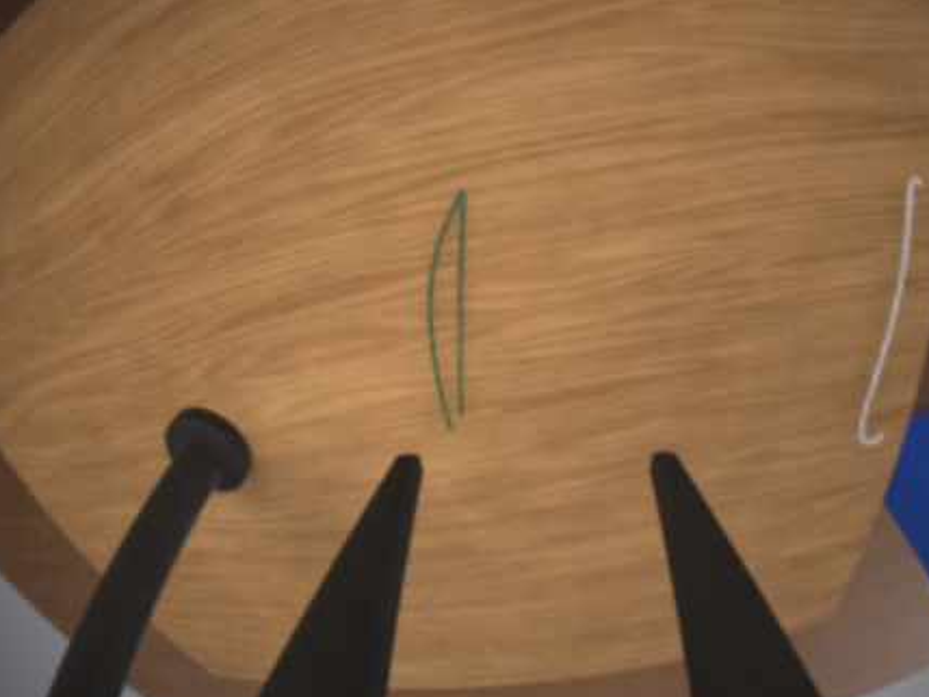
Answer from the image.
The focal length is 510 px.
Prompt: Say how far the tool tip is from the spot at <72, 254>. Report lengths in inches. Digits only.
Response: 17.4

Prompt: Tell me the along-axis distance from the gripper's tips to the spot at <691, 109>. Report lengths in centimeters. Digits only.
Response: 21.7

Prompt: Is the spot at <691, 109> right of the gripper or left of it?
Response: right

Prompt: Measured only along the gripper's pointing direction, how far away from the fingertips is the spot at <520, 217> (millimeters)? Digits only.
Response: 210

